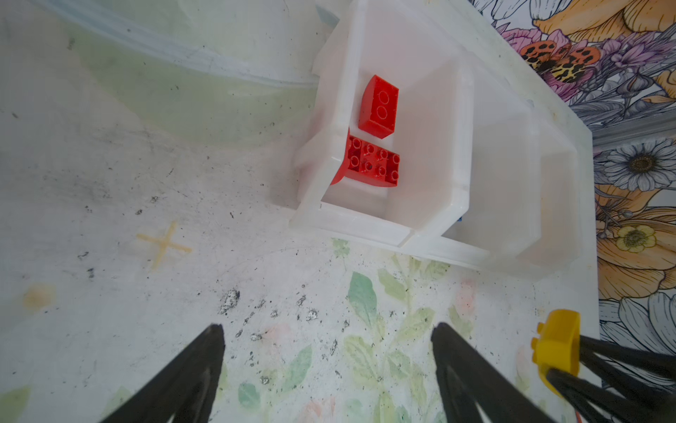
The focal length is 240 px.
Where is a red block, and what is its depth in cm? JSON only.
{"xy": [381, 93], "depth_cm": 24.1}
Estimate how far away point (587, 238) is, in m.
0.510
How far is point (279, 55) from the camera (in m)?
0.217
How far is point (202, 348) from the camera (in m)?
0.080
